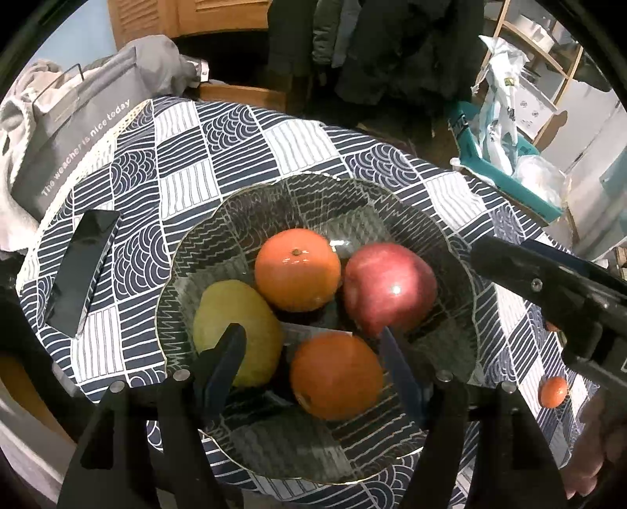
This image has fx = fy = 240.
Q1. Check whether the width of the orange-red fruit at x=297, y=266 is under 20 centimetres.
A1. Yes.

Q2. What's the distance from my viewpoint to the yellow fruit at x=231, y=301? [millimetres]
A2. From the lens, the yellow fruit at x=231, y=301 is about 153 millimetres away.

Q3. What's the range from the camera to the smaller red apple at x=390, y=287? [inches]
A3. Relative to the camera, the smaller red apple at x=390, y=287 sits at a depth of 5.7 inches.

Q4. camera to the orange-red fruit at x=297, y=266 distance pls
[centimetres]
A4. The orange-red fruit at x=297, y=266 sits 16.7 centimetres from the camera.

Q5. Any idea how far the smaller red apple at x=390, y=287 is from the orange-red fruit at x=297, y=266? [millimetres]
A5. The distance from the smaller red apple at x=390, y=287 to the orange-red fruit at x=297, y=266 is 65 millimetres.

